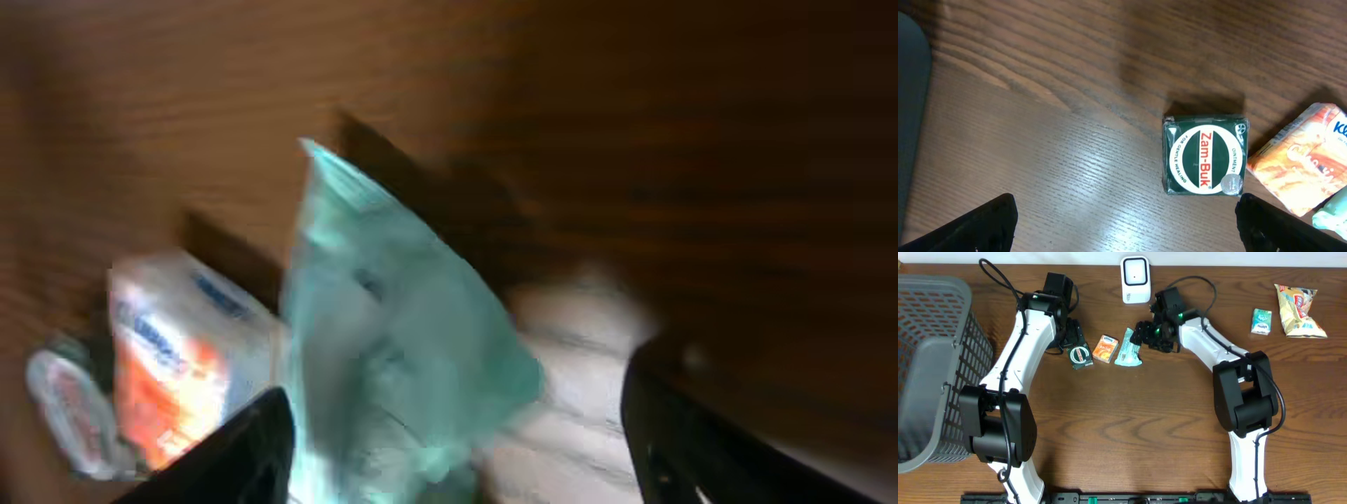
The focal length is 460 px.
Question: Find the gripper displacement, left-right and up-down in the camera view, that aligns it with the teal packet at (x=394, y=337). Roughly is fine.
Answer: Left: 0.01 m and up: 0.02 m

